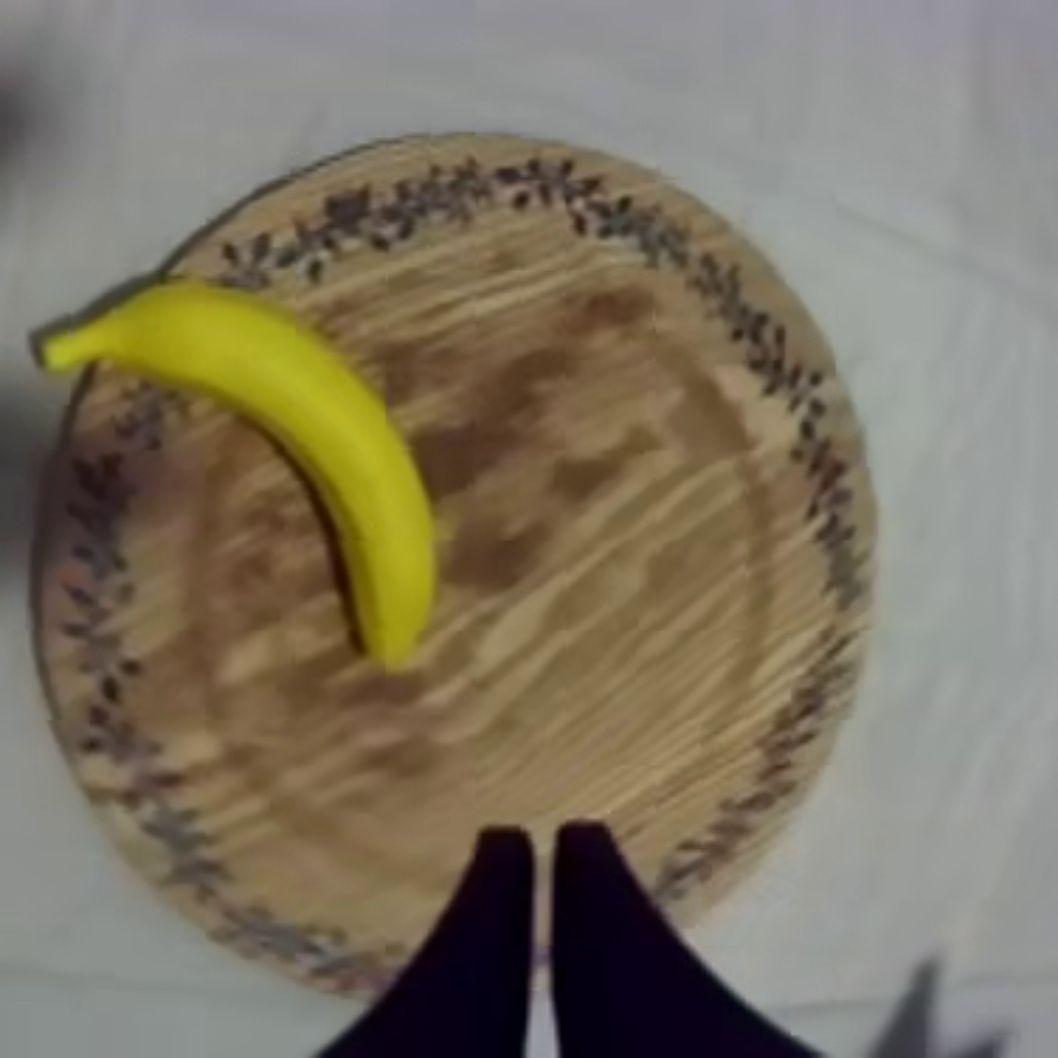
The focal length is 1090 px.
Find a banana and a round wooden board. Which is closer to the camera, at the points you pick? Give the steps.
Banana: pixel (209, 339), depth ≈ 31.6 cm
Round wooden board: pixel (583, 344), depth ≈ 37.6 cm
Comparison: 31.6 < 37.6
Closer to the camera: banana
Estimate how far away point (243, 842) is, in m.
0.36
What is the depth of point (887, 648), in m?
0.45
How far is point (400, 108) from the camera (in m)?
0.35
